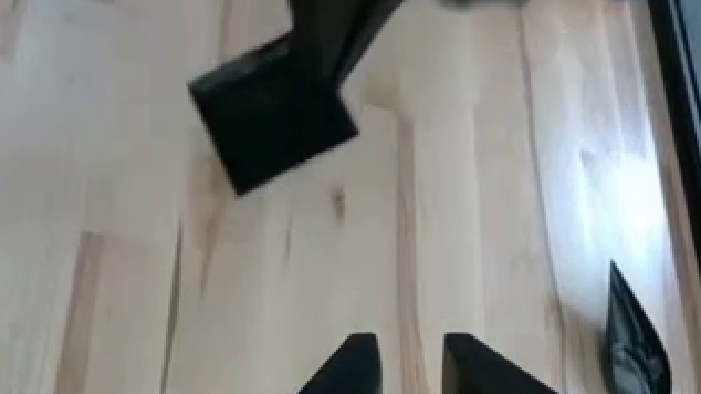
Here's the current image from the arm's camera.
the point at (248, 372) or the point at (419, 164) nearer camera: the point at (248, 372)
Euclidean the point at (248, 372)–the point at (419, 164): 16.4 centimeters
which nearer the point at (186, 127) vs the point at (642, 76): the point at (186, 127)
